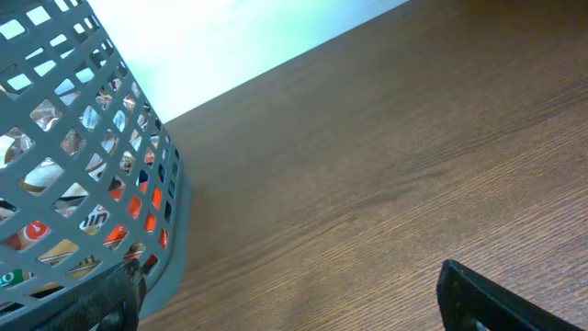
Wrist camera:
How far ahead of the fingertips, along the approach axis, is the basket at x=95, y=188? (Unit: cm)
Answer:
11.7 cm
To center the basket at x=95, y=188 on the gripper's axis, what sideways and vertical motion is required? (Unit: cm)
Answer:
14.4 cm to the left, 3.5 cm down
